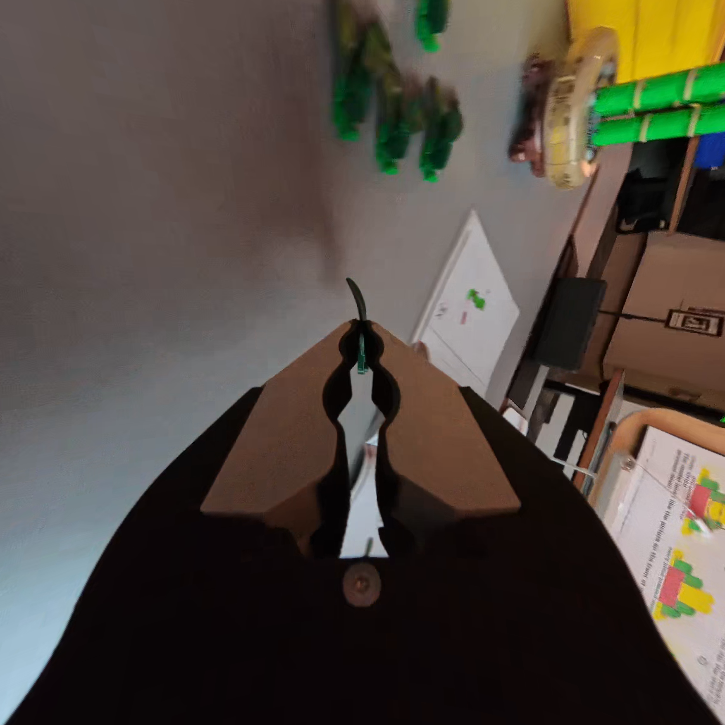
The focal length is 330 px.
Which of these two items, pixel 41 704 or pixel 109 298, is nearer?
pixel 41 704

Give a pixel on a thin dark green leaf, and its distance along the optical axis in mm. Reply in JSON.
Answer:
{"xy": [359, 299], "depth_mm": 157}

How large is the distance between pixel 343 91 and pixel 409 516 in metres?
0.16

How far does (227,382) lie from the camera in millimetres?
147

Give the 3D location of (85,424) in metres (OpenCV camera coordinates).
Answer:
(-0.093, 0.021, 0.114)

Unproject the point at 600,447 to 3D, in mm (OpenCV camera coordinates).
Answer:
(1069, 380, 1492)

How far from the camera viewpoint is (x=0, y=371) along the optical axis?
0.315 feet

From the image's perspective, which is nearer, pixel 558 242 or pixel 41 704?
pixel 41 704

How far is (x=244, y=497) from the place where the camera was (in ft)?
0.22

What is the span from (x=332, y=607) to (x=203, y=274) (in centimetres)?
11.9

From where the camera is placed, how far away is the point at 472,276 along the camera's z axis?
282 mm

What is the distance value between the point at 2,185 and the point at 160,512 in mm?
95

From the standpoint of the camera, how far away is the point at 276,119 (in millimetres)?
131

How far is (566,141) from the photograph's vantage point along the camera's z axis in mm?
236

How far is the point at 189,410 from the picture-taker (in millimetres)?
138

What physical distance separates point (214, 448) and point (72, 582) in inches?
4.08

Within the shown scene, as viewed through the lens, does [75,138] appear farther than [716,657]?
No

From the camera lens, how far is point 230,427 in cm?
8.4
